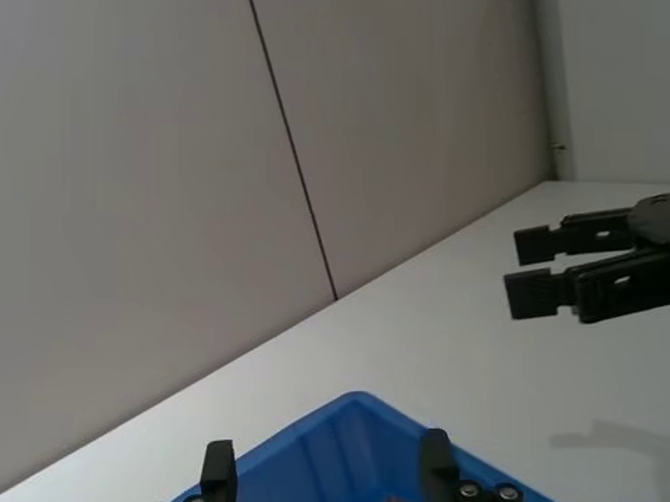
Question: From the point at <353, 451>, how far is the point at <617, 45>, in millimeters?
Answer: 631

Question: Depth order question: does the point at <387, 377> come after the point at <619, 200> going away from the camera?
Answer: no

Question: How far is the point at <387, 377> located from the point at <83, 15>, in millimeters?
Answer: 406

